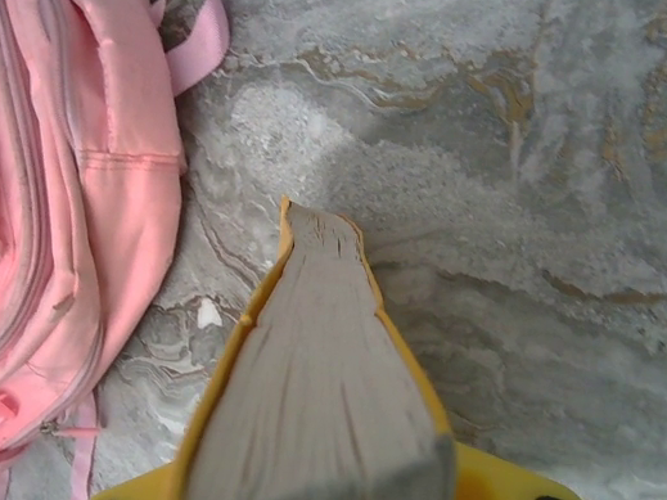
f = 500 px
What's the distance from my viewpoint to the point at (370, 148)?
23.0 cm
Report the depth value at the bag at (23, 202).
25.6 cm
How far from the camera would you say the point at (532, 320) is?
18.5 cm
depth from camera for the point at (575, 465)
17.5 cm
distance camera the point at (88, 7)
26.4 cm
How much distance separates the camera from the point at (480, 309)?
19.7 cm
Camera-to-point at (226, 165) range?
28.8 cm
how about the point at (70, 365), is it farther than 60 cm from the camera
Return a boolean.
False
